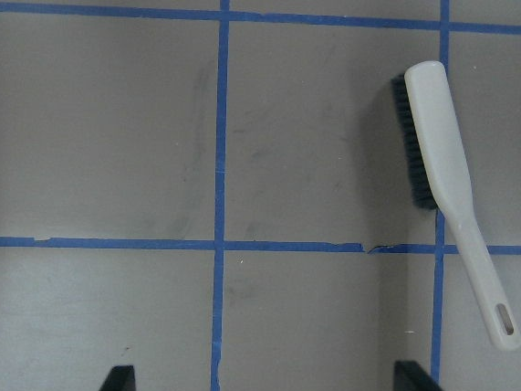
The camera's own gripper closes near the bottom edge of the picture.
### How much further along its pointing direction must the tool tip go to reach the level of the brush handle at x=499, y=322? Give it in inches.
approximately 8.1 inches

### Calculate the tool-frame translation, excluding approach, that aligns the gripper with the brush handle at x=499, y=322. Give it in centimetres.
22.1 centimetres to the right, 5.2 centimetres down

